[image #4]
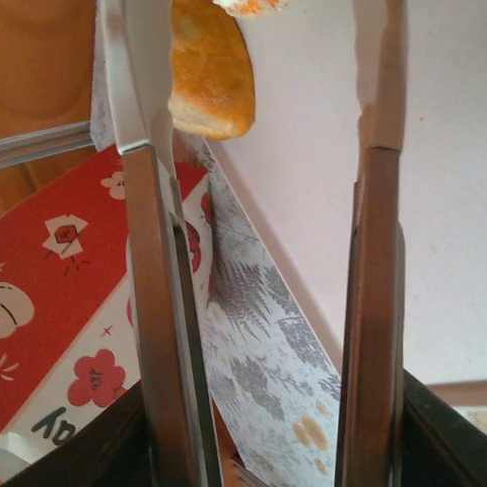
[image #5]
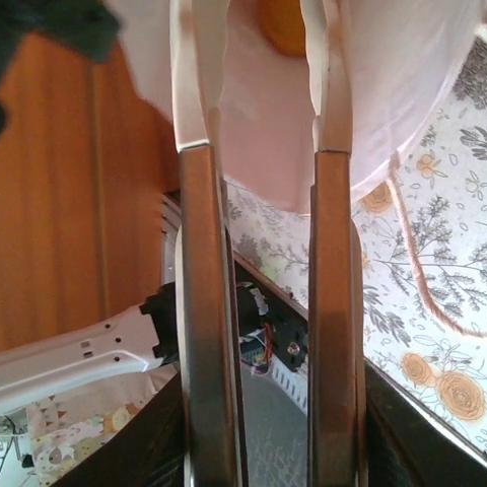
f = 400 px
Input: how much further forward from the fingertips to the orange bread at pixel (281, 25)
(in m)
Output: Roughly 0.261 m.
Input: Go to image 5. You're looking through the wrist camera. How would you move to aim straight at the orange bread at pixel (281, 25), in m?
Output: Right: 0.007 m and up: 0.087 m.
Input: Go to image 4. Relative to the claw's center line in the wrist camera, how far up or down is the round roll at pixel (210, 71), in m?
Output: Up: 0.059 m.
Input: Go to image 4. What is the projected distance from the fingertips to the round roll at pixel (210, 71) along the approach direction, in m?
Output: Roughly 0.199 m.
